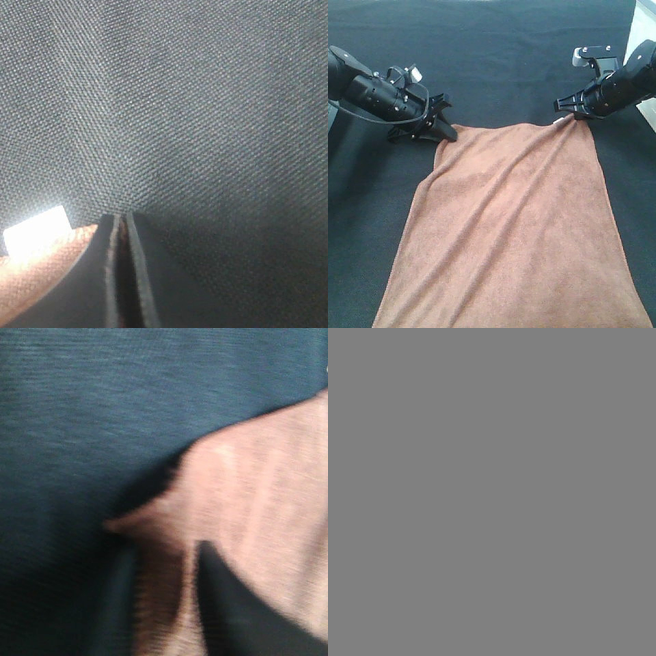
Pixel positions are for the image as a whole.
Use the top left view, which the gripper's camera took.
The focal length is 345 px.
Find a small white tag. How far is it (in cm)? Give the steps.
Pixel: (37, 227)
Edge pixels: (5, 245), (67, 217)
Size in the image = sqrt((67 - 5)^2 + (245 - 217)^2) = 68 px
Real size: about 2.5 cm
Depth = focal length * real size / size in the image = 345 * 2.5 / 68 = 12.7 cm
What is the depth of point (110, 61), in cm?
13.9
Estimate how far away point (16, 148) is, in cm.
13.4
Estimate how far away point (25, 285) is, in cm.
12.2
